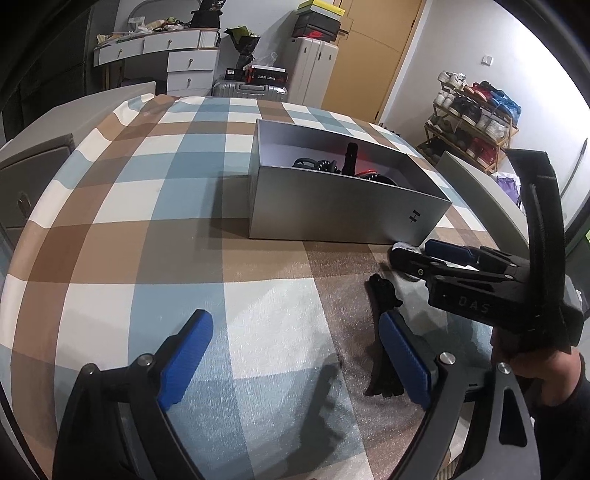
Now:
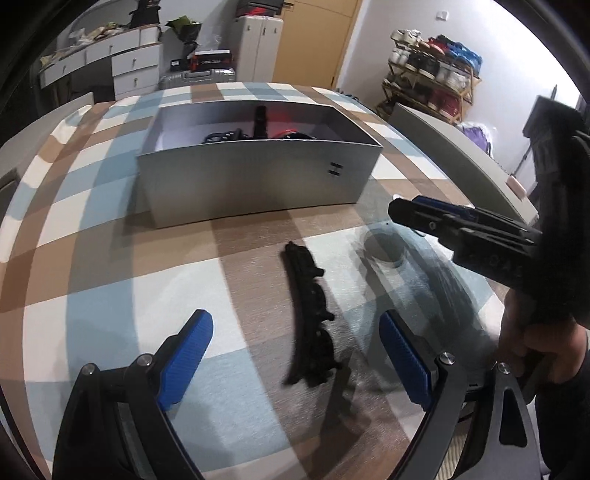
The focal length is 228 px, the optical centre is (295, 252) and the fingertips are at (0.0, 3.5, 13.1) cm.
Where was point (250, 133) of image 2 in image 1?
[341, 167]
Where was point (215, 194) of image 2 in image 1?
[315, 219]
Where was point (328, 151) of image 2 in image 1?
[412, 199]
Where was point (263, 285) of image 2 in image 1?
[351, 310]
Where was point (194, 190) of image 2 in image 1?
[296, 210]
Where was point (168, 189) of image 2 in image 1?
[272, 204]
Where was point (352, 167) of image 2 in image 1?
[426, 217]
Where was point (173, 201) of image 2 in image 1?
[275, 216]
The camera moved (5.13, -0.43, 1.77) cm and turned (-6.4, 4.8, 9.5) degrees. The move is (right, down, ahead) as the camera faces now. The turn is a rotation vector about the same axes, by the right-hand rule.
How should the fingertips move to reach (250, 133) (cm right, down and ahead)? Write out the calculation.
Match in image 1: (341, 167)
Lens distortion: too large to triangulate
Depth ≈ 20.8 cm
Right of the camera ≈ -4.6 cm
Down from the camera ≈ -12.2 cm
From the fingertips = (right, down, depth) − fingertips = (-4.6, -12.2, 20.8) − (0.0, 3.5, 13.1) = (-4.6, -15.7, 7.7) cm
If I closed now, would that point be between the fingertips? no
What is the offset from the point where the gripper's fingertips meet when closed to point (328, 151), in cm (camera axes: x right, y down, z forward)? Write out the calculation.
Match in image 1: (412, 199)
Lens distortion: too large to triangulate
Depth ≈ 14.9 cm
Right of the camera ≈ 2.3 cm
Down from the camera ≈ -7.2 cm
From the fingertips = (right, down, depth) − fingertips = (2.3, -7.2, 14.9) − (0.0, 3.5, 13.1) = (2.3, -10.7, 1.8) cm
If I closed now, would that point be between the fingertips? no
